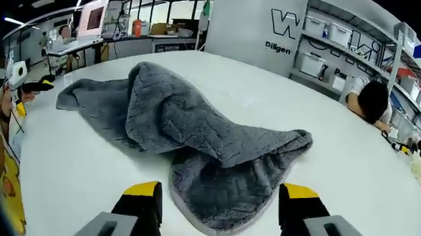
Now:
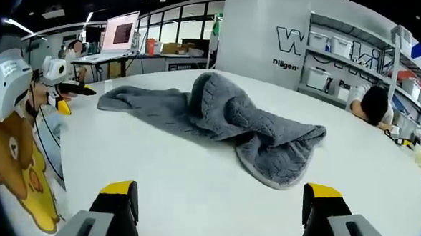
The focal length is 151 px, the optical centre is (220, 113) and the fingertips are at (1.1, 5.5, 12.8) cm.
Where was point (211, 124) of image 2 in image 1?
[135, 135]
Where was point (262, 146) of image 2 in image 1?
[207, 167]
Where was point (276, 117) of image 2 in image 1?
[231, 126]
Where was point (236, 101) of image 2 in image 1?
[173, 102]
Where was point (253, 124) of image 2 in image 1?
[188, 138]
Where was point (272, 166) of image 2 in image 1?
[211, 204]
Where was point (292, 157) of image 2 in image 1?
[251, 185]
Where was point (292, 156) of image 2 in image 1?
[251, 184]
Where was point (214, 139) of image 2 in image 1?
[143, 153]
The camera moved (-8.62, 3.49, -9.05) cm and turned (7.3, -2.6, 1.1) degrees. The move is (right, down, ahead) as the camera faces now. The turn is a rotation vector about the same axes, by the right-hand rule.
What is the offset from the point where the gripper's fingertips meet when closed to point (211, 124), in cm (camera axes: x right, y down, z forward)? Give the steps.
In image 1: (135, 135)
Lens distortion: too large to triangulate
Depth by eye ≈ 26.5 cm
Right of the camera = (x - centre x) · depth / focal length = (211 - 220) · 26.5 / 151 = -1.6 cm
Down from the camera = (y - centre y) · depth / focal length = (124 - 113) · 26.5 / 151 = 1.9 cm
Offset = (right, down, depth) - fingertips = (-1.6, 1.9, 26.5) - (1.1, 5.5, 12.8) = (-2.7, -3.6, 13.7) cm
Between the fingers? no
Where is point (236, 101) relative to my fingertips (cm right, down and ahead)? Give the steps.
In image 1: (173, 102)
Lens distortion: small
With the camera's turn undone = (173, 102) rotated by (-7.3, 2.6, -1.1) degrees = (180, 122)
Parallax in x = 180 - 236 = -56 px
Pixels from centre = 180 - 220 = -40 px
Depth = (focal length · move right - pixels from centre · move ahead) / parallax = (151 · (-8.62) - (-40) · (-9.05)) / (-56) = (-1301.62 - 362) / (-56) = -1663.62 / (-56) = 29.7 cm
Right of the camera ≈ 3.1 cm
Down from the camera ≈ -2.2 cm
Offset = (right, down, depth) - fingertips = (3.1, -2.2, 29.7) - (1.1, 5.5, 12.8) = (2.0, -7.7, 16.9) cm
Between the fingers? no
